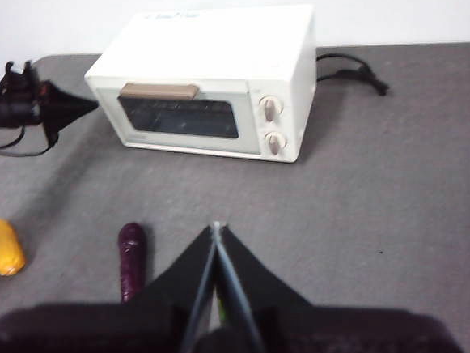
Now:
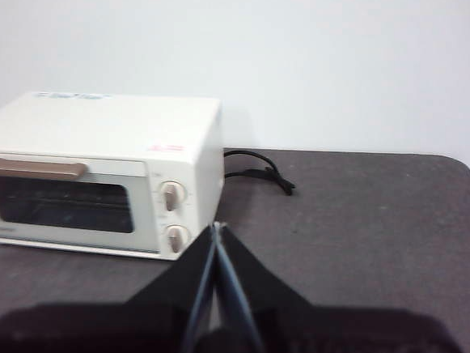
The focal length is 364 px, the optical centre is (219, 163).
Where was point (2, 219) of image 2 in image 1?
[136, 129]
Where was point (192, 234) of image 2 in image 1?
[289, 140]
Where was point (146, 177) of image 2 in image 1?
[248, 93]
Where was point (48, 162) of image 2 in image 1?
[168, 84]
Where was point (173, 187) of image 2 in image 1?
[271, 102]
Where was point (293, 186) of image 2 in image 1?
[386, 87]
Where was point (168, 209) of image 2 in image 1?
[267, 120]
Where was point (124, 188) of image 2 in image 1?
[229, 103]
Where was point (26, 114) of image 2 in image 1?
[141, 39]
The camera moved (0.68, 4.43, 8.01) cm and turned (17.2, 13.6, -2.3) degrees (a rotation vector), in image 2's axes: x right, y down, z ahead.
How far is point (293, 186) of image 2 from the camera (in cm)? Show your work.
In image 1: (386, 87)
Lens distortion: small
With the camera's turn undone = (386, 87) rotated by (-17.2, -13.6, 2.3) degrees = (289, 204)
Parallax in y = 204 - 186 = 18 px
Pixels from centre = 204 - 163 = 41 px
Depth = (focal length * move down - pixels from centre * move ahead) / parallax = (364 * 4.43 - 41 * 8.01) / 18 = (1612.52 - 328.41) / 18 = 1284.11 / 18 = 71.3 cm
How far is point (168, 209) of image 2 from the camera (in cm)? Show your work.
In image 1: (267, 120)
Lens distortion: small
With the camera's turn undone = (267, 120) rotated by (-17.2, -13.6, 2.3) degrees = (179, 231)
Parallax in y = 231 - 209 = 22 px
Pixels from centre = 231 - 163 = 68 px
Depth = (focal length * move down - pixels from centre * move ahead) / parallax = (364 * 4.43 - 68 * 8.01) / 22 = (1612.52 - 544.68) / 22 = 1067.84 / 22 = 48.5 cm
